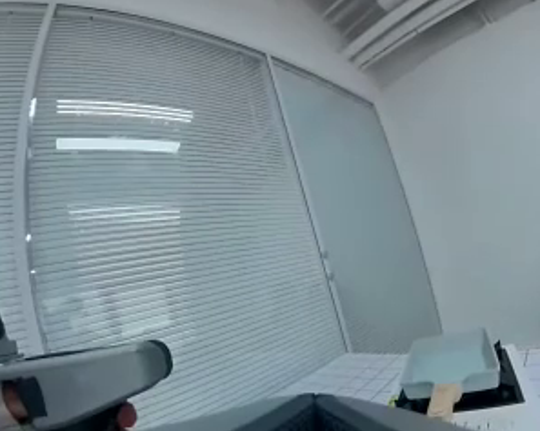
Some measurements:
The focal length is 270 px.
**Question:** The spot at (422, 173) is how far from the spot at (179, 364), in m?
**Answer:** 2.146

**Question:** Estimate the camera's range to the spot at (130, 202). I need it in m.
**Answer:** 0.881

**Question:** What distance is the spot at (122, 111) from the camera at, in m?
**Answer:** 0.980

